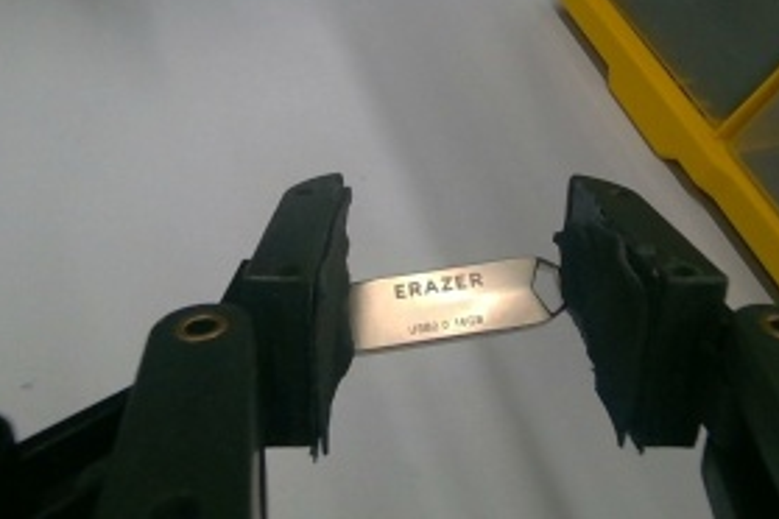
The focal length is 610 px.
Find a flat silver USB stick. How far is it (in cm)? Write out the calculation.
Pixel: (448, 302)
Opposite edges: (356, 318), (555, 288)
Span in the image = sqrt((555 - 356)^2 + (318 - 288)^2) = 201 px
True span: about 2.8 cm
Distance from the camera = focal length * true span / span in the image = 610 * 2.8 / 201 = 8.5 cm
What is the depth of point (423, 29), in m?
0.311
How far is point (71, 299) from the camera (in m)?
0.176
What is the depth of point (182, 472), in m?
0.046
